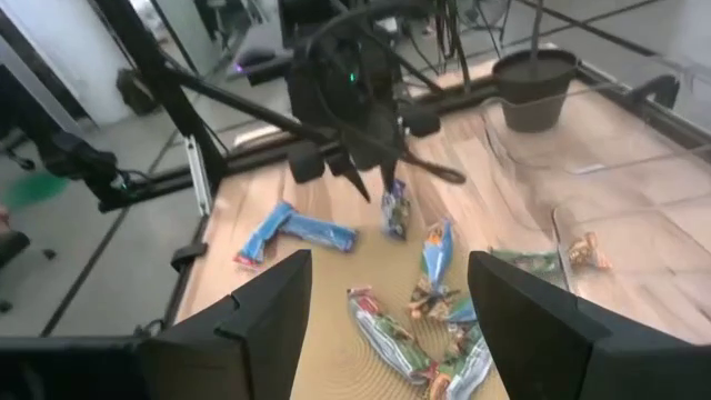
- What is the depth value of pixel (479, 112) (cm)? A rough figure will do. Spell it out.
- sixty-eight centimetres
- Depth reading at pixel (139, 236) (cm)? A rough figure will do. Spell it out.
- two hundred thirty-one centimetres
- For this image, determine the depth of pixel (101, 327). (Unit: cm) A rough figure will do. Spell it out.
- one hundred seventy-six centimetres
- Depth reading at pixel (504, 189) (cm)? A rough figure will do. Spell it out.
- fifty-one centimetres
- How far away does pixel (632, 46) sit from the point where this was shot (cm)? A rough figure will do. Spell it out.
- two hundred sixty-two centimetres
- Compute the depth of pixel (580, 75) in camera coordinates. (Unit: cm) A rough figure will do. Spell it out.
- sixty-seven centimetres
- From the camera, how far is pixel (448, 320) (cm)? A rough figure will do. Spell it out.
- thirty-seven centimetres
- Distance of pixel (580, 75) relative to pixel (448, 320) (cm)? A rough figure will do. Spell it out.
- fifty-seven centimetres
